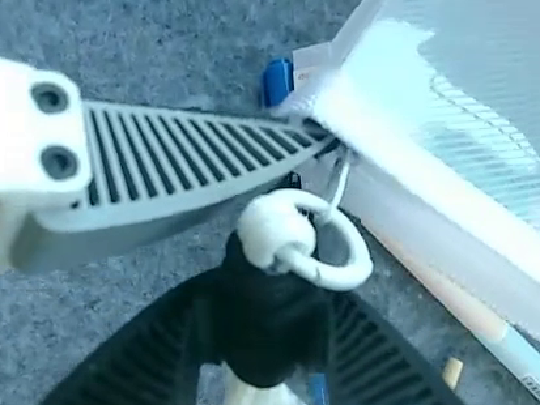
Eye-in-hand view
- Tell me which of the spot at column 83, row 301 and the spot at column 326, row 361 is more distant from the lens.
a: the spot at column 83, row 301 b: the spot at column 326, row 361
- a
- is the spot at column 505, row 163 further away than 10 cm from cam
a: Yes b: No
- a
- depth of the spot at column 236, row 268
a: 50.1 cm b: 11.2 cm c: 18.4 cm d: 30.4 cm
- b
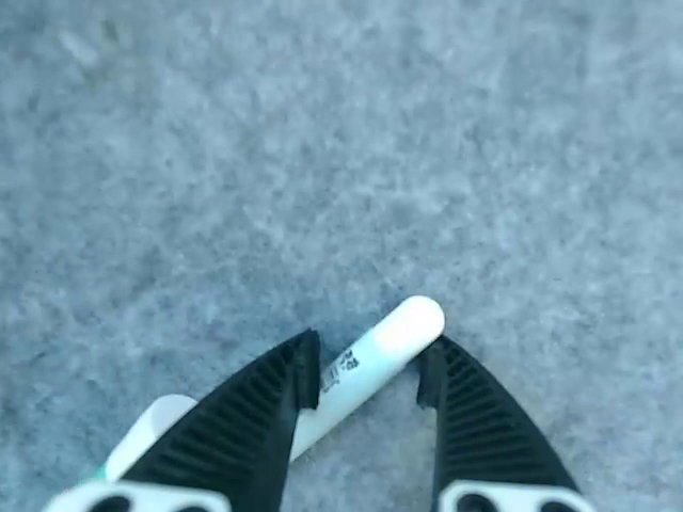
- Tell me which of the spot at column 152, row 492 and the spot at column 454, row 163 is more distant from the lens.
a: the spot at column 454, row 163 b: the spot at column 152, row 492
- a
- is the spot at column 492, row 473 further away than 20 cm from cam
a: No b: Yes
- a
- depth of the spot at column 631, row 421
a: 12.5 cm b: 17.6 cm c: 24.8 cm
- a
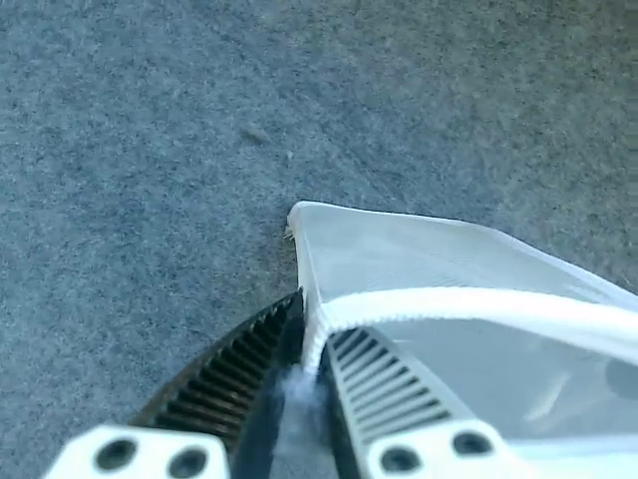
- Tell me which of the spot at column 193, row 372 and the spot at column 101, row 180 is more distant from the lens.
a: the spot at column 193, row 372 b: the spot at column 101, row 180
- b
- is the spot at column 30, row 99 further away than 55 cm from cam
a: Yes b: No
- b
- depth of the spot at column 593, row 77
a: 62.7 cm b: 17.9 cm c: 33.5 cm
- c
